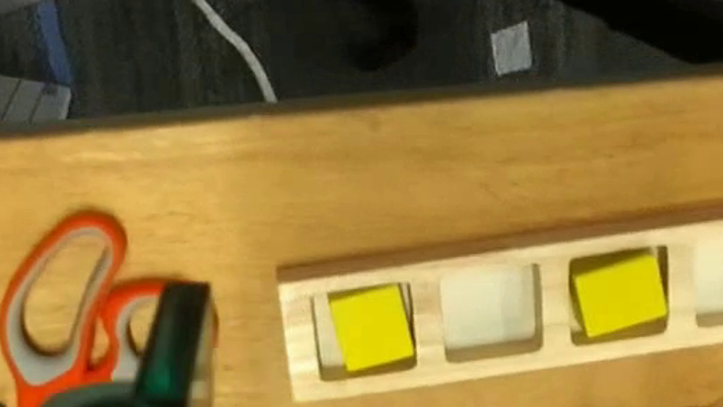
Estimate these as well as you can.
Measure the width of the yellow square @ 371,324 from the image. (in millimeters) The yellow square @ 371,324: about 28 mm.
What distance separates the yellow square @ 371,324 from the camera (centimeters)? Maybe 39.9 cm.
